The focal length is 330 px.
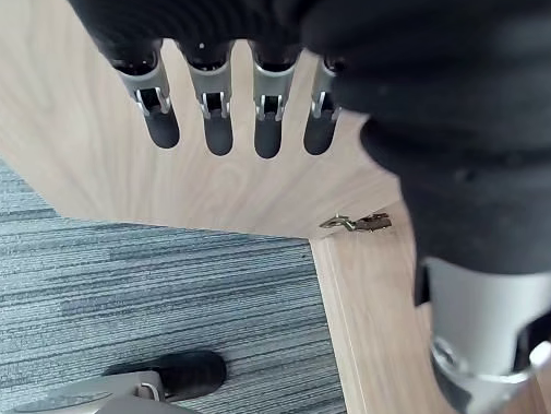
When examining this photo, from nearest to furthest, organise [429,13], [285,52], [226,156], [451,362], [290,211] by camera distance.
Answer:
[429,13] → [451,362] → [285,52] → [226,156] → [290,211]

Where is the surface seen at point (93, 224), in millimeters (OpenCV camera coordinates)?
(-309, 30, 541)

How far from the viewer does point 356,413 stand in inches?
21.67

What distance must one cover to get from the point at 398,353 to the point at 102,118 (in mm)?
569

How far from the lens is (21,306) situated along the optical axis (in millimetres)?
477

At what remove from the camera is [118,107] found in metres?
0.216

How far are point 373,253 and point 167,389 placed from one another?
410 mm

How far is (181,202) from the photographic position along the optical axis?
412mm

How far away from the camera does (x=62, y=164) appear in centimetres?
30.0

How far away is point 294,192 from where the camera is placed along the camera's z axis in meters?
0.378

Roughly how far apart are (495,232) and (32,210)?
0.641m

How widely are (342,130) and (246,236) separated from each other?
39.7cm

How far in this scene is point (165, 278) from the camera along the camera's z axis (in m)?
0.551

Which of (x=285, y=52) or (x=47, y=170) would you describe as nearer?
(x=285, y=52)

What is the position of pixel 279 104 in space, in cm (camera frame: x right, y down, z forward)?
(0.2, -4.4, 14.3)

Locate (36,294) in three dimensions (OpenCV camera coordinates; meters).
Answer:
(-0.369, 0.135, 0.488)

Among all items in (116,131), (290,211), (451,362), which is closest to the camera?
(451,362)

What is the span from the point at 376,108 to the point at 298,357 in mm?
595

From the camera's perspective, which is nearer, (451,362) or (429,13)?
(429,13)

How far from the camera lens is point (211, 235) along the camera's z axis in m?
0.595

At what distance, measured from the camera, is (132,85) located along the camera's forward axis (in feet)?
0.388

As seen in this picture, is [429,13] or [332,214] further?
[332,214]

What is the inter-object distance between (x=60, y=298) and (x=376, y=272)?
0.528 metres
